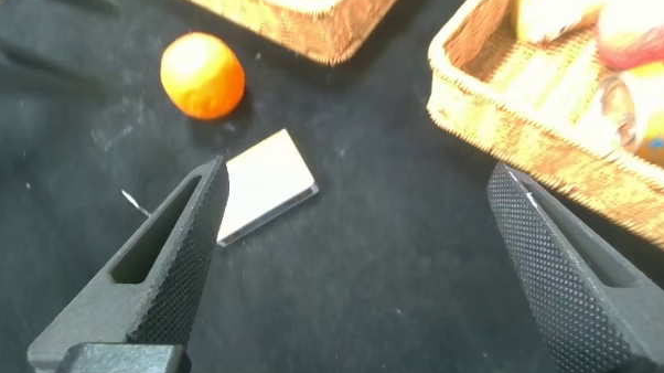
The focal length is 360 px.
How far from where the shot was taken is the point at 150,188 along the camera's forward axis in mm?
351

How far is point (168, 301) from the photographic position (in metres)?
0.08

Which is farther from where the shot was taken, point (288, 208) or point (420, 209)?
point (288, 208)

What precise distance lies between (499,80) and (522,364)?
219 mm

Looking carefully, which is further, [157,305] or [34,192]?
[34,192]

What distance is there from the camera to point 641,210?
0.716 ft

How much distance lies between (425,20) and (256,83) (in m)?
0.18

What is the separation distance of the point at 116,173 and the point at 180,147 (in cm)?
7.4

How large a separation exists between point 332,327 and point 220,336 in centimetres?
9.1

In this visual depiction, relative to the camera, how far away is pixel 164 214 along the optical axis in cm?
9.6

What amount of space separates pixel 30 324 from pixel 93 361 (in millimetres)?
360

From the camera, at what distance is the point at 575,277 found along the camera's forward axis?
0.08 meters

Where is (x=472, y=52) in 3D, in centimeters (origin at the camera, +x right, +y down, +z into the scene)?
(11.9, -11.4, 30.4)

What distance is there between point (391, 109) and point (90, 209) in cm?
31.1

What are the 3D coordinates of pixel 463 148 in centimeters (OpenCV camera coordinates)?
(10.7, -3.1, 29.2)

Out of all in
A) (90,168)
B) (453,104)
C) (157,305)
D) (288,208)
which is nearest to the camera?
(157,305)

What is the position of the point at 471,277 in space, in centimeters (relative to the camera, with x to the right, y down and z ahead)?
(10.0, 6.5, 25.4)

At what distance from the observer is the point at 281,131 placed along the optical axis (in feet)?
1.05

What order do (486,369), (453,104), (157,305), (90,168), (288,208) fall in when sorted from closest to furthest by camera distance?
(157,305)
(486,369)
(453,104)
(288,208)
(90,168)

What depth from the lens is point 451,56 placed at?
272mm

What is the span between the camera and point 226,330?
0.28 meters

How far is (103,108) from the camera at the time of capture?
0.41 metres

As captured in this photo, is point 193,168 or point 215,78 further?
point 193,168
